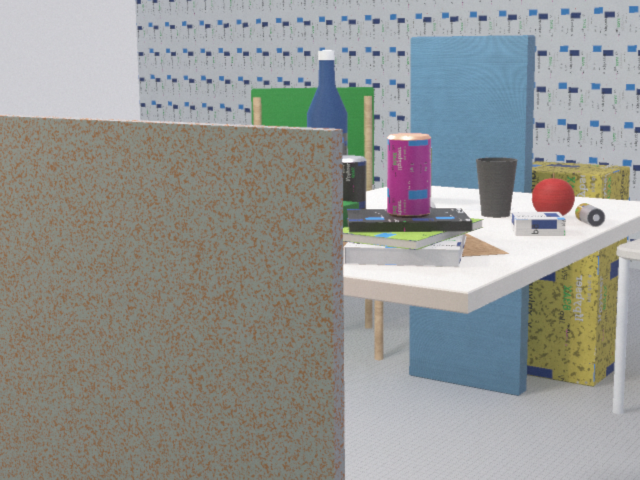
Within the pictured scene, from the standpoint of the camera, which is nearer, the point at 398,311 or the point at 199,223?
the point at 199,223

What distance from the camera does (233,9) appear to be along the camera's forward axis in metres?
6.166

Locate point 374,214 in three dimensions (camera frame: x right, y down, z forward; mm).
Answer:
(84, -39, 1617)

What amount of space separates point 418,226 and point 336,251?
0.508 meters

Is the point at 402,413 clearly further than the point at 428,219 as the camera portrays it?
Yes

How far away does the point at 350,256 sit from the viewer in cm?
151.8

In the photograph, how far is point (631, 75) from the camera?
14.924 ft

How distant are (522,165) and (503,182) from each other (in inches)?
40.56

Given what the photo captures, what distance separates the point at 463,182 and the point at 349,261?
1.537 metres

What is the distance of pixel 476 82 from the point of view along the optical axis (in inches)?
115.25

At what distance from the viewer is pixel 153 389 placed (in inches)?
48.35

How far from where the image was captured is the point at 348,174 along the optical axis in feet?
5.800

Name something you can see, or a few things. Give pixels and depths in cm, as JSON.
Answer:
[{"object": "battery", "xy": [590, 214], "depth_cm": 179.6}, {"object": "cup", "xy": [496, 185], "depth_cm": 189.1}]

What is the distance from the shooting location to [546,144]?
488.1 cm

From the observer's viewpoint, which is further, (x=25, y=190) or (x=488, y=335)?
(x=488, y=335)

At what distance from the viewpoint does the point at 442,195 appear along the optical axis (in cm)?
219.2

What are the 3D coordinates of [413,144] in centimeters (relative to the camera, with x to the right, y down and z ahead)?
(13.8, -14.1, 155.6)

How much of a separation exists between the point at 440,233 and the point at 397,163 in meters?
0.124
